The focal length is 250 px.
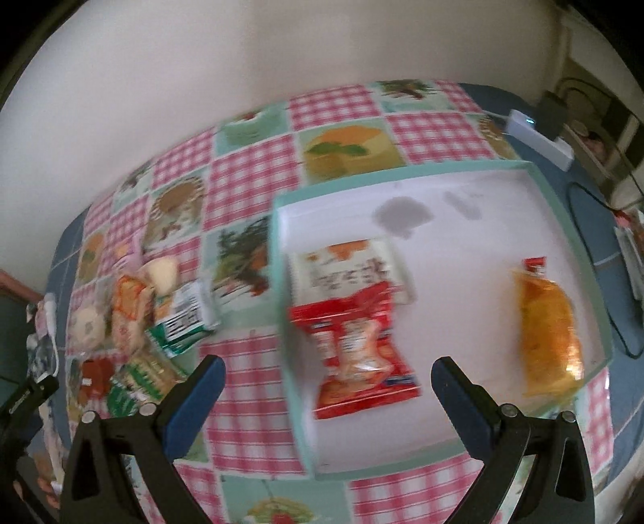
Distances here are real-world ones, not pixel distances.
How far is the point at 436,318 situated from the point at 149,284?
0.837 feet

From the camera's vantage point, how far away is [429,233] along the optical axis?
0.653 ft

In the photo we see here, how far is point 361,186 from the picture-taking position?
20.8cm

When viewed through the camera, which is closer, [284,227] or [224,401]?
[224,401]

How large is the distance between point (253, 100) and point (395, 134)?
24.7 centimetres

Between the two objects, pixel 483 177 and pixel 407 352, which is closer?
pixel 407 352

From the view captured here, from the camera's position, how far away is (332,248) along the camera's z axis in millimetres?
190

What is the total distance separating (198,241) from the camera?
0.25 meters

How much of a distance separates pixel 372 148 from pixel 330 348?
225mm

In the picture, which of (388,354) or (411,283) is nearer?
(388,354)

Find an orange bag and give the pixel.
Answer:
(548,323)

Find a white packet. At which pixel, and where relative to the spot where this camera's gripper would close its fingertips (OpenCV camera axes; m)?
(346, 270), offset (0.014, -0.046, 0.050)

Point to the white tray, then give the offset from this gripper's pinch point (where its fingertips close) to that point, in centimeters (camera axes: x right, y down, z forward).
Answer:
(483, 198), offset (15.7, -12.3, 7.3)

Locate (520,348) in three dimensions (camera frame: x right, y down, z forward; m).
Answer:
(0.157, 0.052, 0.150)

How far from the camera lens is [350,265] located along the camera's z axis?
0.18m

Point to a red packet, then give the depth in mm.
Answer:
(358, 343), 136 mm

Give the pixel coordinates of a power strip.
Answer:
(539, 137)

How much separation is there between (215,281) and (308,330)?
0.13m

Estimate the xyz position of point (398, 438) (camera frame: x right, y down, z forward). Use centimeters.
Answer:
(5.2, 11.0, 14.8)

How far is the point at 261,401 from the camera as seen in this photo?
177mm

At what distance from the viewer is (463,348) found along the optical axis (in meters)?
0.16

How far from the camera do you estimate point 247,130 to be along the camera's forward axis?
28.9 centimetres
